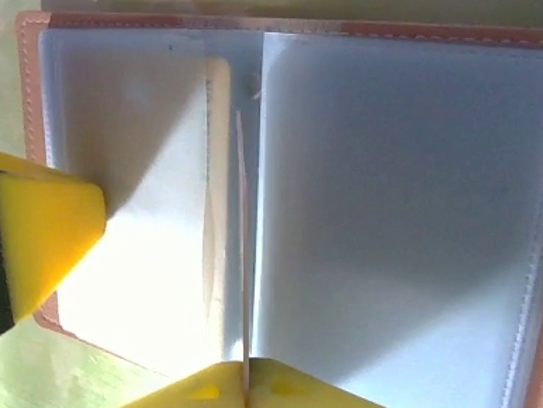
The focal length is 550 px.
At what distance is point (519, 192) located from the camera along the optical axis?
0.346ft

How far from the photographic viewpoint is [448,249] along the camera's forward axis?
115 millimetres

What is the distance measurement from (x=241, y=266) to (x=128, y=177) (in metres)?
0.040

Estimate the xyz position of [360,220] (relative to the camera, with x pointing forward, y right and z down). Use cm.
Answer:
(12.3, 1.9, 0.3)

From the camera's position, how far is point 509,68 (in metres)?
0.102

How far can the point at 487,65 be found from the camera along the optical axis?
0.104 metres

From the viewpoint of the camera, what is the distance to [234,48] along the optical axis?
4.86 inches

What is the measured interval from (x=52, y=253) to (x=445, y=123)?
0.093 m

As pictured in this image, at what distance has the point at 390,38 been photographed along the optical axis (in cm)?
11.4

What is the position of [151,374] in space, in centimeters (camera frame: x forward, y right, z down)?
(17.6, -3.9, 5.5)

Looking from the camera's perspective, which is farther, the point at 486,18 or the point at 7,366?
the point at 7,366

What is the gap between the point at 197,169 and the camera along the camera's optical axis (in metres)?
0.135

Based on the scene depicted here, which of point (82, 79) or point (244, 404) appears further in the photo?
point (82, 79)

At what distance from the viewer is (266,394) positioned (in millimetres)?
79

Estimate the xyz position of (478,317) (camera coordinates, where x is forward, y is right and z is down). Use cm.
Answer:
(11.3, 4.1, 2.3)

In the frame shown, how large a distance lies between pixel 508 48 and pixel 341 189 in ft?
0.143

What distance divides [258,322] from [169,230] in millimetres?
33

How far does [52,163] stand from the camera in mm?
160

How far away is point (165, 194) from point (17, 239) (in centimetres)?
3.8

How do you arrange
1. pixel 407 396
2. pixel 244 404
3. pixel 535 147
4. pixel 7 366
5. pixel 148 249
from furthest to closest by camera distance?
pixel 7 366, pixel 148 249, pixel 407 396, pixel 535 147, pixel 244 404

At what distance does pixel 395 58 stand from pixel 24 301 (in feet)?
0.319

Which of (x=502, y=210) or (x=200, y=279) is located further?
(x=200, y=279)

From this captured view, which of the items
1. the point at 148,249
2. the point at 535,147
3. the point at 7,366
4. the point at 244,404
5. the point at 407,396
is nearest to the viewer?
the point at 244,404
